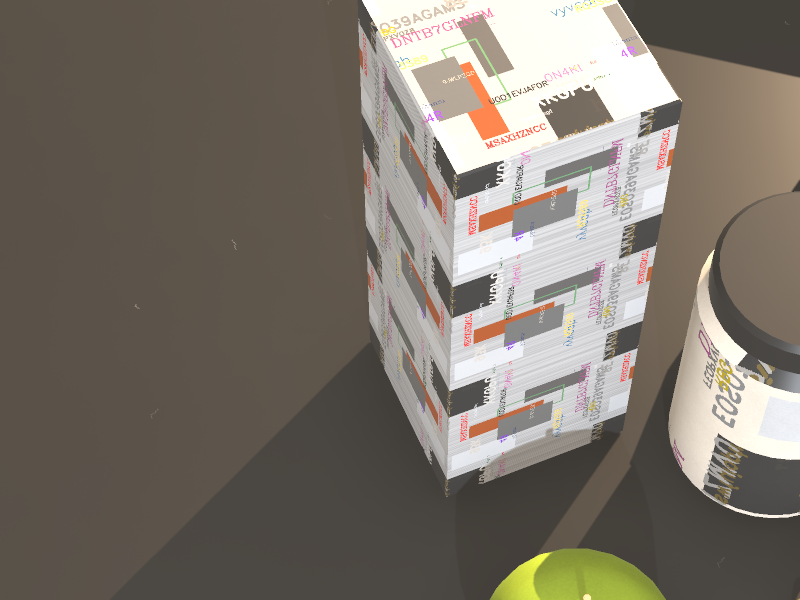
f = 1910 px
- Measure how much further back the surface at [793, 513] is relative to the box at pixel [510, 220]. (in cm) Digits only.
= 11.8
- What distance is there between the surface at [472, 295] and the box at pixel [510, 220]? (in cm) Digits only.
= 3.5
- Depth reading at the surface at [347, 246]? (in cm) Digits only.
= 76.1
